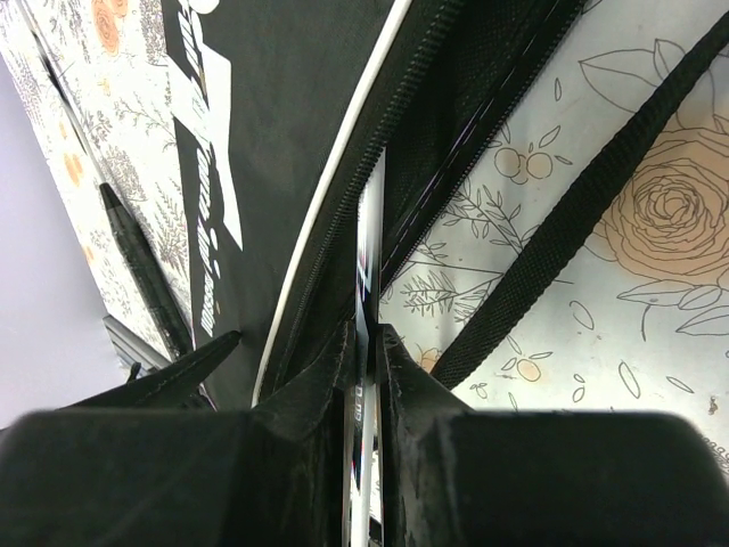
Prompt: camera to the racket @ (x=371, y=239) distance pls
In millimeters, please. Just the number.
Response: 123

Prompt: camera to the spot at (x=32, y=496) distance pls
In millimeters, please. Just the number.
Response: 30

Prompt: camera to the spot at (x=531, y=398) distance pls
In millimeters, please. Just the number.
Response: 170

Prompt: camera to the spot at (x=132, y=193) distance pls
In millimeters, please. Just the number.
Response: 401

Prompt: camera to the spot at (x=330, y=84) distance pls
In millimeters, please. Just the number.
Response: 116

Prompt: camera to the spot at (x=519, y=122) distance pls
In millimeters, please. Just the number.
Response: 134

